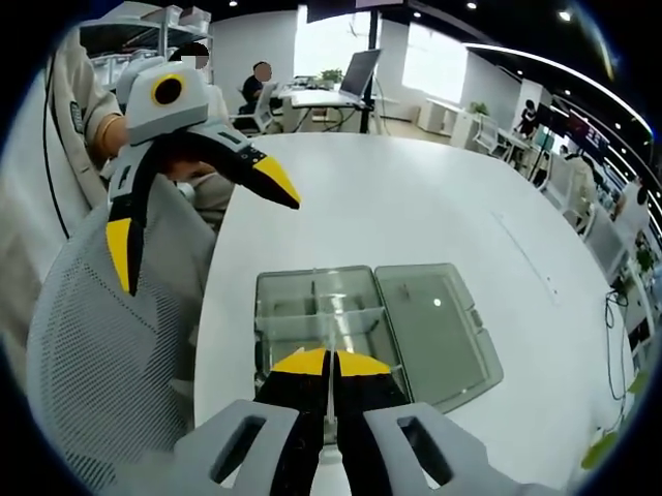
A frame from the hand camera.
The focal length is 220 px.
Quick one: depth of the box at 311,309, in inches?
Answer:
~9.2 inches.
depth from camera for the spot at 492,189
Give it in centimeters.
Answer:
~51.0 centimeters.
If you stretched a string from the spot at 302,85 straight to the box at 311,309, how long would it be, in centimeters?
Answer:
~297.0 centimeters.
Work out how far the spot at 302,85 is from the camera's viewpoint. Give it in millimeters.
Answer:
~2185 millimeters.
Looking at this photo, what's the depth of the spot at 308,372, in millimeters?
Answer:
~80 millimeters.
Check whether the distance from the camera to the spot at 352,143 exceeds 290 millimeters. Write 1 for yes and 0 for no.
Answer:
1
